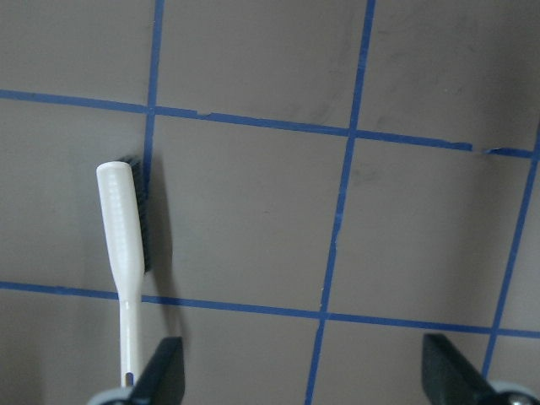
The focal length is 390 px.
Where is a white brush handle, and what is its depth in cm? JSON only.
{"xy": [115, 177], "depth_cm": 41.9}
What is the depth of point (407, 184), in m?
0.489
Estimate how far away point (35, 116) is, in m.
0.461
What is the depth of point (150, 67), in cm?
45.5
